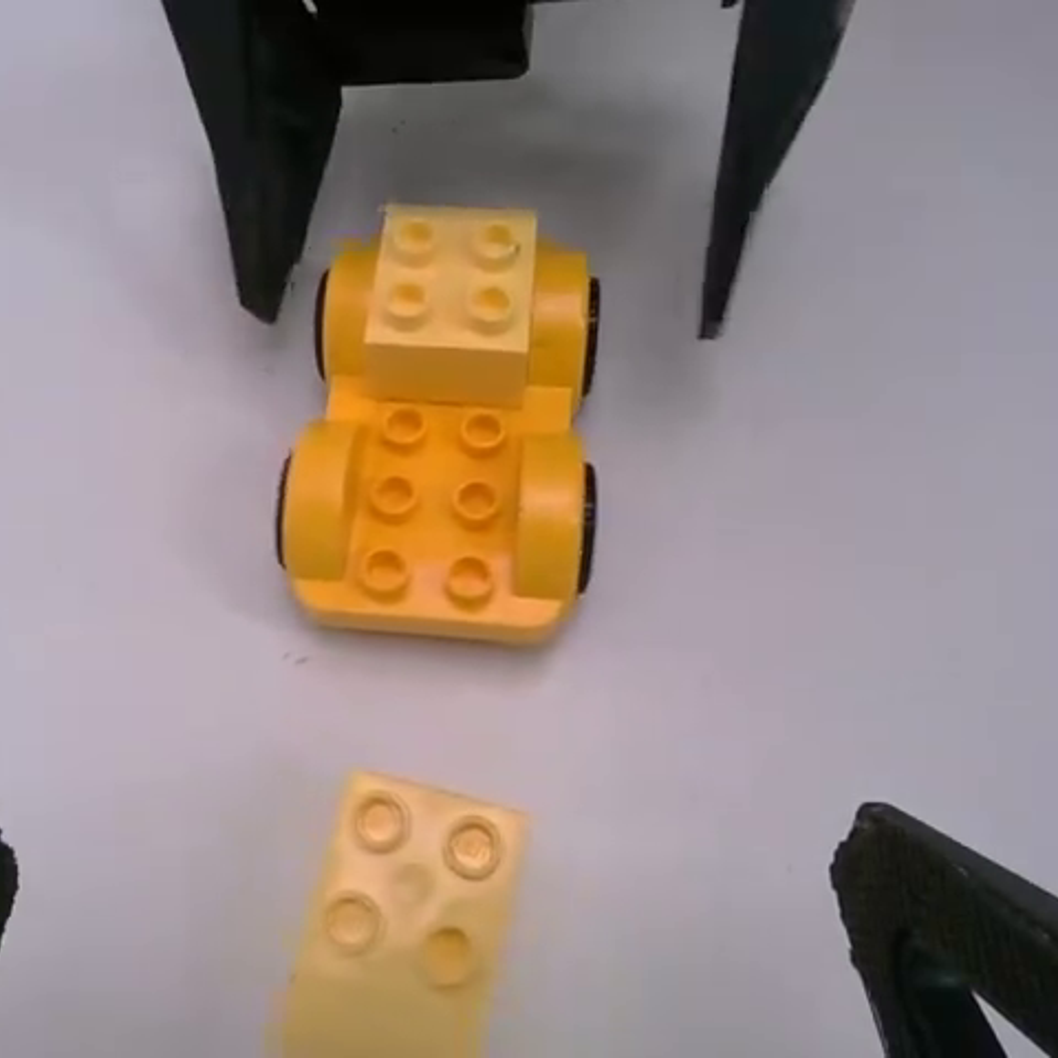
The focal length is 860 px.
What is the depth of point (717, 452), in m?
0.20
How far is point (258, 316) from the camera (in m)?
0.20
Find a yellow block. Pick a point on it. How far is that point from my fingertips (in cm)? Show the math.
Where the fingertips would meet: pixel (420, 849), depth ≈ 9.5 cm
Yellow block: pixel (413, 902), depth ≈ 13.9 cm
Forward = object depth − fingertip depth = 13.9 − 9.5 = 4.4 cm
Right of the fingertips ≈ -0.1 cm
Down from the fingertips ≈ 2.5 cm
Total distance = √(forward² + right² + down²) = √(4.4² + (-0.1)² + 2.5²) = 5.1 cm
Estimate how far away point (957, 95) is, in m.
0.24
